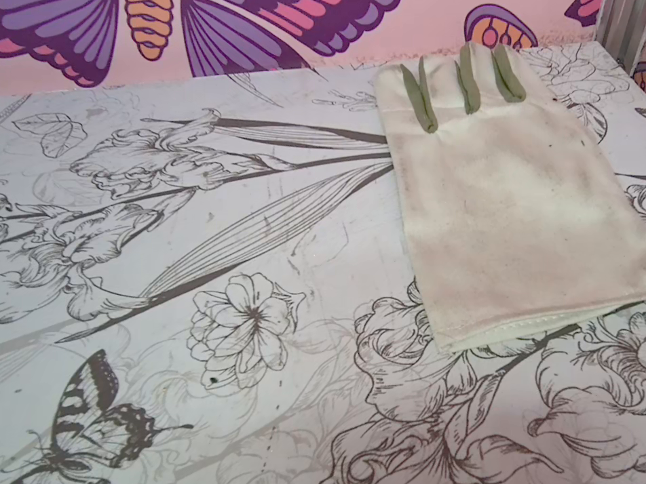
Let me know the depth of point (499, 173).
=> 28.4 cm
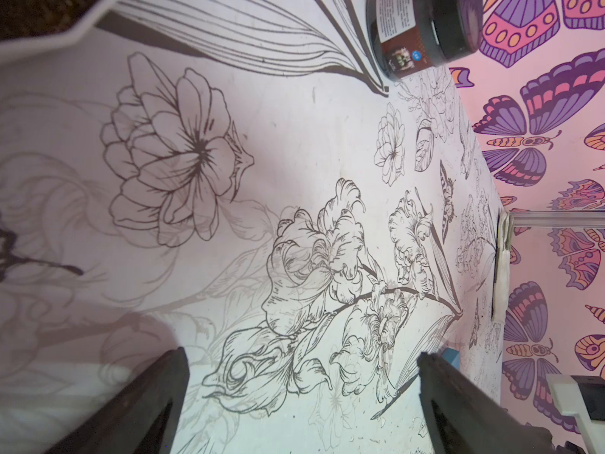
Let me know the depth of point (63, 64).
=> 7.2 cm
